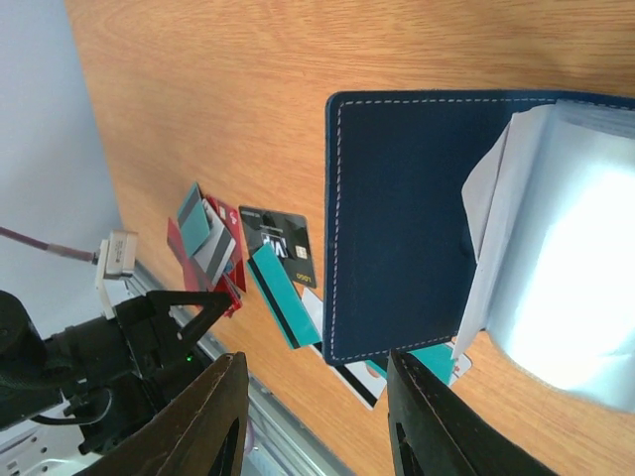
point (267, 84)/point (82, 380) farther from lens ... point (82, 380)
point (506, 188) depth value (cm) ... 12.7
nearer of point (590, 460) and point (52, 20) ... point (590, 460)
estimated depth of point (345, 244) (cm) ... 13.3
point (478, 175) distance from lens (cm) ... 11.6
